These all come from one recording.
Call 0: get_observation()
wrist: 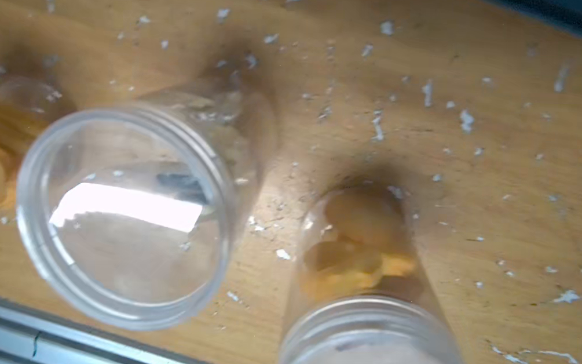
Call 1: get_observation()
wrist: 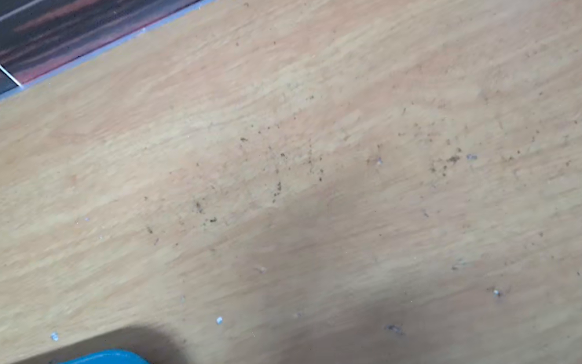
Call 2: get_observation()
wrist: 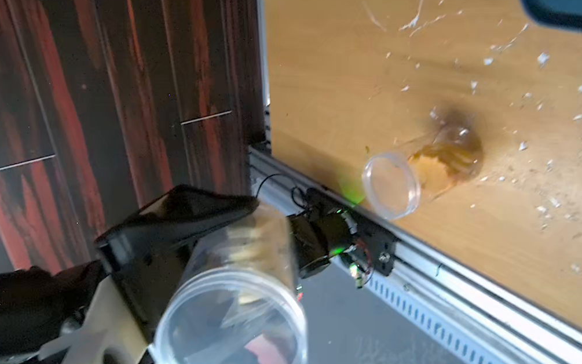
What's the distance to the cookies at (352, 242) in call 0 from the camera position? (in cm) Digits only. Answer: 17
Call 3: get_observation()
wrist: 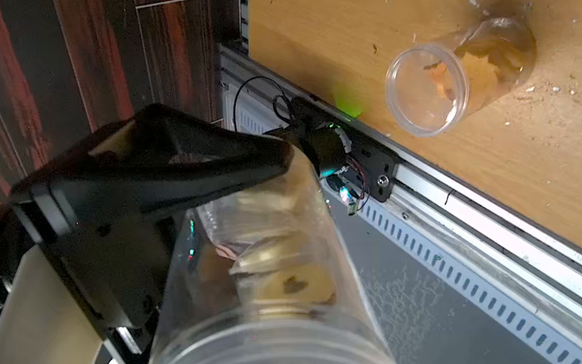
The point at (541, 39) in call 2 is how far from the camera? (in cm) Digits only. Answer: 36
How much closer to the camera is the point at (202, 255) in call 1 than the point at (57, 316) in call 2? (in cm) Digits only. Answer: 6
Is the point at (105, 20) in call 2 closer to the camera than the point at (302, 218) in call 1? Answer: No.
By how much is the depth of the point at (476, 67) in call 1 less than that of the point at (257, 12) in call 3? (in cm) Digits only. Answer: 38
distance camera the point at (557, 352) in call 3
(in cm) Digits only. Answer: 41
